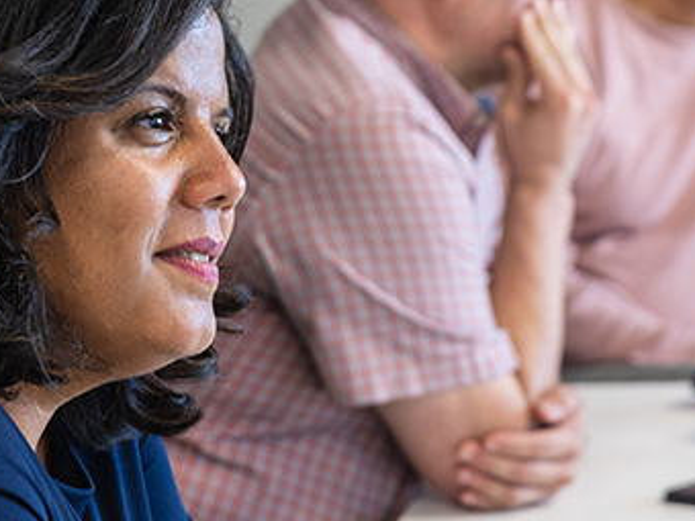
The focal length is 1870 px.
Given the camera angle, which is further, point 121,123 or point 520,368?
point 520,368

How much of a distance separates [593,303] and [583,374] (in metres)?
0.30

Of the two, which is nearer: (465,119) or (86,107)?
(86,107)

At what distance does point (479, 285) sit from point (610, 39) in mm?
1303

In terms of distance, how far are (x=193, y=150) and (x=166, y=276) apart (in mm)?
80

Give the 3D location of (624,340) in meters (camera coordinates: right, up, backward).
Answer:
(0.39, -0.11, -2.66)

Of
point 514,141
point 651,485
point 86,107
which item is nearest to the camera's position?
point 86,107

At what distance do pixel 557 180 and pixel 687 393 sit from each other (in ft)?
1.00

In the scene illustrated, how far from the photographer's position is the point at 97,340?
1.14 meters

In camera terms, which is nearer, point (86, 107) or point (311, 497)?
point (86, 107)

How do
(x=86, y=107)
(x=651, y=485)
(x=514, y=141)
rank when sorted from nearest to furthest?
(x=86, y=107) < (x=651, y=485) < (x=514, y=141)

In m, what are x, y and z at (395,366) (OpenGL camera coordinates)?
(0.04, -0.10, -1.72)

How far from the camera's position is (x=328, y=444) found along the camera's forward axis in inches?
72.2

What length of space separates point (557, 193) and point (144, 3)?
101 cm

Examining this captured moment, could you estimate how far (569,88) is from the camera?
6.83 ft

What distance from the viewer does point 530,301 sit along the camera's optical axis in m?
1.95

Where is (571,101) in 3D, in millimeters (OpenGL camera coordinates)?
(245, 175, -2069)

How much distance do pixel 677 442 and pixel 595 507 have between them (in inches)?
9.9

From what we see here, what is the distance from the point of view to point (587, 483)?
178 centimetres

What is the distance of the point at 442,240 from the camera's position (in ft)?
5.67

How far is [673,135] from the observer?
2953 millimetres

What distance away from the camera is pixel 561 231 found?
6.63 ft

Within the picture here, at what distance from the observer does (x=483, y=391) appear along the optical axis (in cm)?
175
